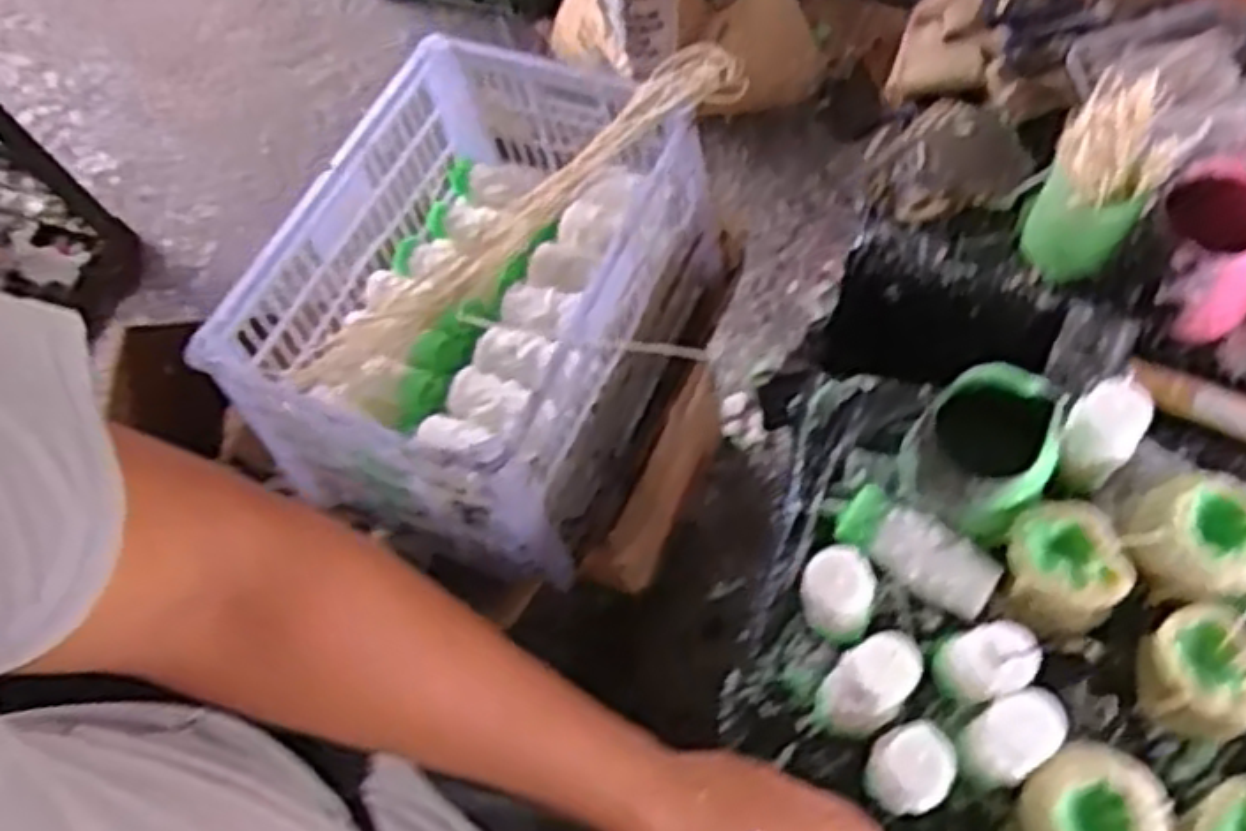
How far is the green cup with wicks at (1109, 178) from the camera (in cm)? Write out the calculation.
Opposite edges: (1159, 77), (1033, 270)
True size ≈ 15.9 cm
Apparent size = √((1159 - 1033)² + (270 - 77)²) = 230 px
Focal length ≈ 1140 px
Depth = focal length · true size / apparent size = 1140 · 15.9 / 230 = 78.8 cm
